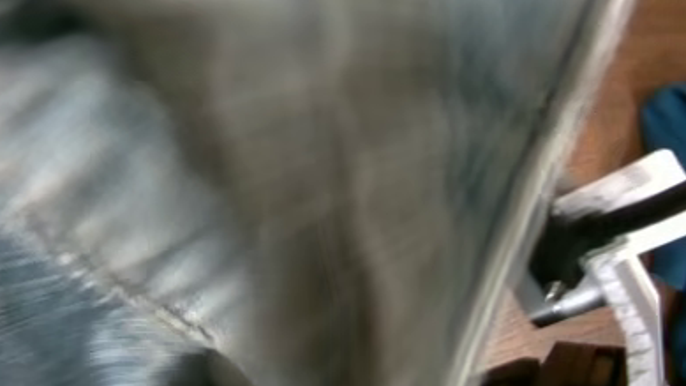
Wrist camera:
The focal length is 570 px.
Tell me: the surface at (318, 106) or the surface at (111, 67), which is nearer the camera?
the surface at (111, 67)

The surface at (284, 346) and the surface at (602, 124): which is further from the camera?
the surface at (602, 124)

Of the surface at (279, 16) and the surface at (32, 288), which lies nearer to the camera?
the surface at (32, 288)

depth of the surface at (134, 378)
[millimetres]
about 186 mm

In three-dimensional space, how far apart are the surface at (284, 346) and the surface at (602, 124)? [millimetres]
about 202 mm

